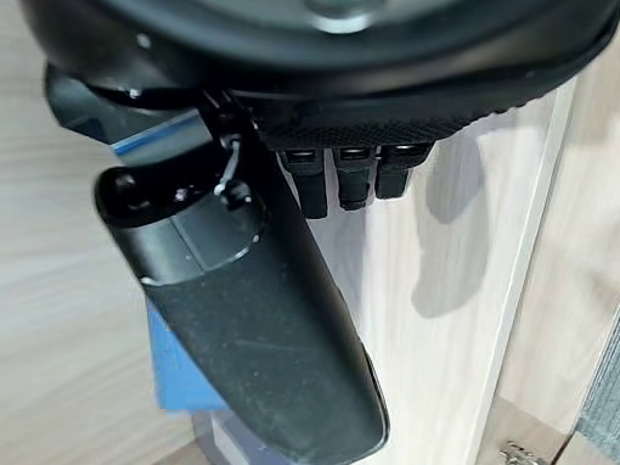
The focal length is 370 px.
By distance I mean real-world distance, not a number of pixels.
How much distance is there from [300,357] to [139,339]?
0.333 metres

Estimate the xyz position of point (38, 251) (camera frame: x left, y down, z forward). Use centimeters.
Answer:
(19.6, 1.4, 27.4)

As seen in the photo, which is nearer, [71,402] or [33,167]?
[33,167]

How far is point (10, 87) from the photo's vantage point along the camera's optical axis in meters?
0.235

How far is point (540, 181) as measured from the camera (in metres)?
0.114

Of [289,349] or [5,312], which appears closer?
[289,349]

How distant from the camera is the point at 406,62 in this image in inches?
1.82

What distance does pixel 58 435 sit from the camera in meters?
0.322

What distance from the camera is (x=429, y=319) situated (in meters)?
0.161

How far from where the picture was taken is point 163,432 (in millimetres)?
401

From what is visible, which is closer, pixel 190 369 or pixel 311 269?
pixel 311 269

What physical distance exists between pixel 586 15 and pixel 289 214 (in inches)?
1.96

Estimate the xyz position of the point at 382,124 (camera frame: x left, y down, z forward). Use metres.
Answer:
(-0.012, -0.018, 0.062)

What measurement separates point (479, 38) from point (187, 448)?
19.40 inches

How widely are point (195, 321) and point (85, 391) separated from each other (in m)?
0.345

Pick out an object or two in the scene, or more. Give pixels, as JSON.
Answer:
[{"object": "blue folder", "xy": [182, 374]}]

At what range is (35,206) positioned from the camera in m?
0.264

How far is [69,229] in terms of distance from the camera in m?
0.284
